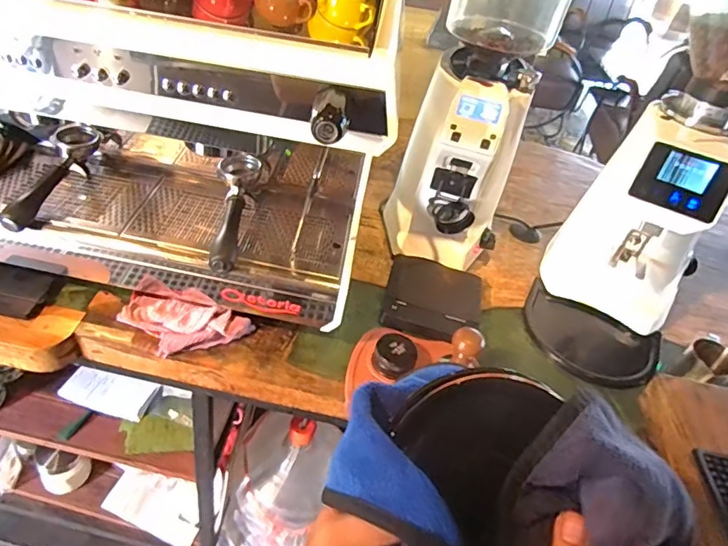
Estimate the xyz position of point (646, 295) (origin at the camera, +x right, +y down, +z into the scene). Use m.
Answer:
(0.475, 0.031, 0.928)

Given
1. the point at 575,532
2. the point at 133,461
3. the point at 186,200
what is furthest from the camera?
the point at 133,461

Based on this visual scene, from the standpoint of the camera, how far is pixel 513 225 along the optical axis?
113.0 centimetres

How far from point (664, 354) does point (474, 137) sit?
20.40 inches

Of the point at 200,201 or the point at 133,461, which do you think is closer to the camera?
the point at 200,201

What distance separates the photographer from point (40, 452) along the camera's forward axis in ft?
4.042

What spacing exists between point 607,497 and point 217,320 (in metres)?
0.553

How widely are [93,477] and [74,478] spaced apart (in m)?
0.083

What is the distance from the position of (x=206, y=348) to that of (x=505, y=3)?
1.449 m

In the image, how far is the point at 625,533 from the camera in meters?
0.336

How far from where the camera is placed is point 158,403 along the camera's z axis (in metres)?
1.058

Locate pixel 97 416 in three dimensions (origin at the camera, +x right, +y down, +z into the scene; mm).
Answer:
(-571, 301, 1057)

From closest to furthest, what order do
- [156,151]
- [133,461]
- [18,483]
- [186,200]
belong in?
1. [186,200]
2. [156,151]
3. [133,461]
4. [18,483]

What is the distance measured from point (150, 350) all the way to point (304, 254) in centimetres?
27.4

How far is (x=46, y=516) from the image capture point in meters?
1.284

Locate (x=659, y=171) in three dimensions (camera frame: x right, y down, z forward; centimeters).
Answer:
(42.7, -15.4, 77.8)

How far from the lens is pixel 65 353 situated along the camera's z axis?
74.3 centimetres

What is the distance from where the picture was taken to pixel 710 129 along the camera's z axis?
815 millimetres

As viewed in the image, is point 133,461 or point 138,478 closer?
point 133,461

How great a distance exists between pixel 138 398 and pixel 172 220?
1.588 ft

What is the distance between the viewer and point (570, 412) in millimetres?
350

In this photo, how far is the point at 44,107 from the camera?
24.98 inches

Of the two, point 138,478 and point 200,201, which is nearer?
point 200,201
